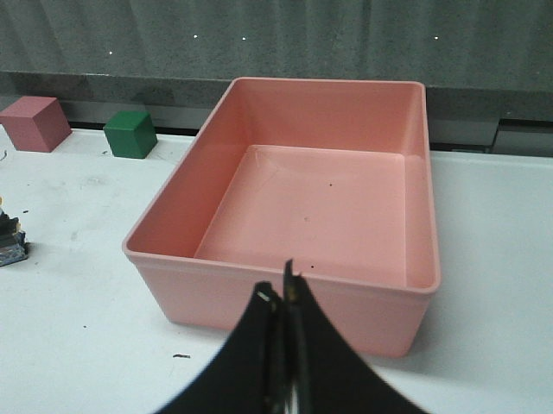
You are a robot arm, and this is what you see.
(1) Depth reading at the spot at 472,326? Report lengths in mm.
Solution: 375 mm
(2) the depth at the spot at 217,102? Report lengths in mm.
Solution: 604 mm
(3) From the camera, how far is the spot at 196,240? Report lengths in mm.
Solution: 461 mm
